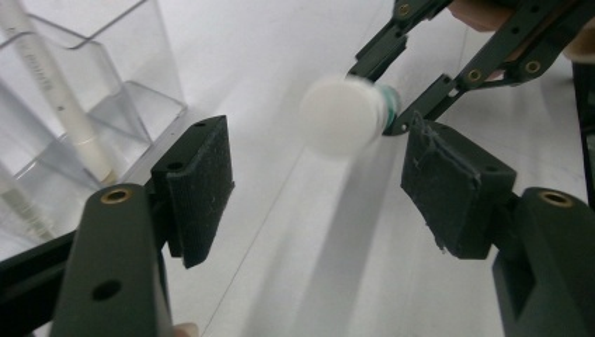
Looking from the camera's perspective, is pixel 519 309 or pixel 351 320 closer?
pixel 519 309

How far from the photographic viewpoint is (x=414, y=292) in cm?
17.2

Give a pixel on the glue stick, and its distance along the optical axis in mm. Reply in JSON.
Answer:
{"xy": [344, 117], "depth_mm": 148}

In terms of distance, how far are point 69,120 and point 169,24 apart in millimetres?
175

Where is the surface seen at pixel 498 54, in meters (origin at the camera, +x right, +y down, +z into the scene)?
(0.091, -0.052, 0.137)

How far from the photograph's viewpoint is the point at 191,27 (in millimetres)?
276

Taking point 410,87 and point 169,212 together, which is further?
point 410,87

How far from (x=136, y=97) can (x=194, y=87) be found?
70mm

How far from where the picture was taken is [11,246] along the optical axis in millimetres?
164

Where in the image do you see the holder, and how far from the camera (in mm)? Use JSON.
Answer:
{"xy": [148, 84], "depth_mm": 177}

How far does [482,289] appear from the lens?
0.577ft

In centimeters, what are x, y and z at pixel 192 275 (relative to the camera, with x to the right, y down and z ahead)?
(-5.7, 5.8, 16.5)

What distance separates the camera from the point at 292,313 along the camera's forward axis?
0.160 meters

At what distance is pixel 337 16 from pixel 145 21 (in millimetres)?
209

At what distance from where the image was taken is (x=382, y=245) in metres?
0.185

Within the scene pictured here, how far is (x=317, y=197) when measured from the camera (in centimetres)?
19.8

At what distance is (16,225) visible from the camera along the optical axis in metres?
0.169

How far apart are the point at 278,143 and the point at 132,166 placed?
96mm
